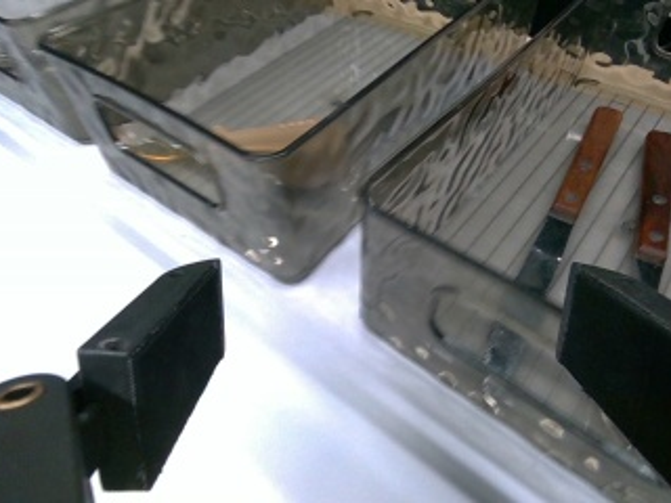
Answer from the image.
From where the picture was taken, the surface at (355, 382) is about 18 cm away.
Straight-line distance, the surface at (200, 149) to the surface at (355, 382): 11 cm.
The depth of the surface at (217, 424) is 17 cm.
